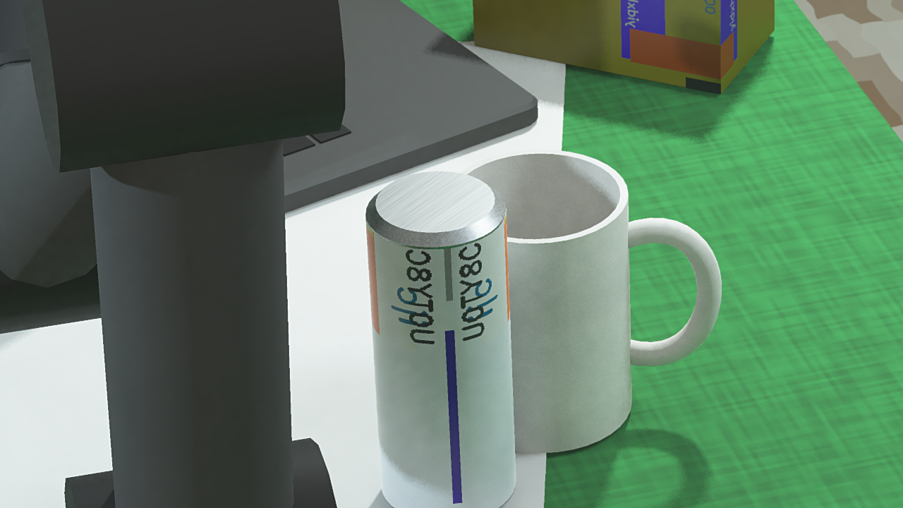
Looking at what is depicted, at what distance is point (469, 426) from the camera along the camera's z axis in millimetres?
1498

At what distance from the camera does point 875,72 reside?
3.291 meters

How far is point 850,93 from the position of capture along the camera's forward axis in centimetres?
180.8

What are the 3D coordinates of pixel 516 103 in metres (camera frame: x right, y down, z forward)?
(0.029, -0.069, 1.784)

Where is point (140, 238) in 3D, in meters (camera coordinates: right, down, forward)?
(-0.093, -0.005, 1.177)

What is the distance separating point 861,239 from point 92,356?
1.106 ft

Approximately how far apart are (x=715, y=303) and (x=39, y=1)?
19.83 inches

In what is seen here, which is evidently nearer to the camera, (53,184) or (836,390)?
(53,184)

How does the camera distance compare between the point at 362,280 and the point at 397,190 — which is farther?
the point at 362,280

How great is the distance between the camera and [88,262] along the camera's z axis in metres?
1.342

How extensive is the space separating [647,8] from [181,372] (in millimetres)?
632

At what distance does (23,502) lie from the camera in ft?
5.085

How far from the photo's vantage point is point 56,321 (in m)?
1.387

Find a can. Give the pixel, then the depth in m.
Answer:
[441,341], 1.475 m

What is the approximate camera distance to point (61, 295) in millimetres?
1371

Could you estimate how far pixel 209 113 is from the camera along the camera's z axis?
1131mm

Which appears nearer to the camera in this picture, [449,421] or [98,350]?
[449,421]

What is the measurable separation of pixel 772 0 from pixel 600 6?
0.291 feet
